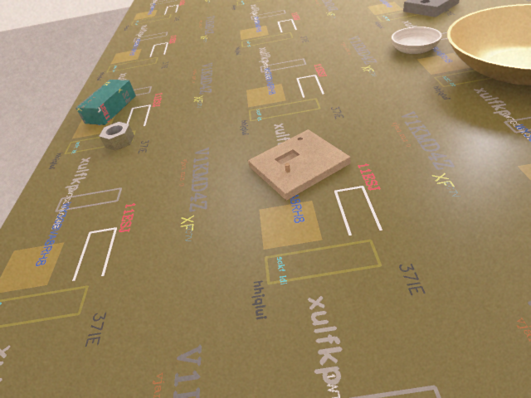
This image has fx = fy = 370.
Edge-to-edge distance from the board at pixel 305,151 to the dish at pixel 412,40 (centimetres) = 21.5
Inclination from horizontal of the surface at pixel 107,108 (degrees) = 90
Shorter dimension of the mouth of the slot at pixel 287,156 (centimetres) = 1.2
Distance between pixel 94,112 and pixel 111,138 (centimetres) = 7.6
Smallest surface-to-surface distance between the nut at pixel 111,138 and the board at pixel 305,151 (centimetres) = 16.3
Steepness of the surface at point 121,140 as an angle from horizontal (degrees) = 90
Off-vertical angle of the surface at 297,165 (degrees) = 90
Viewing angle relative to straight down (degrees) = 47
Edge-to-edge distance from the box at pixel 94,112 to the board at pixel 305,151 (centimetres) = 23.2
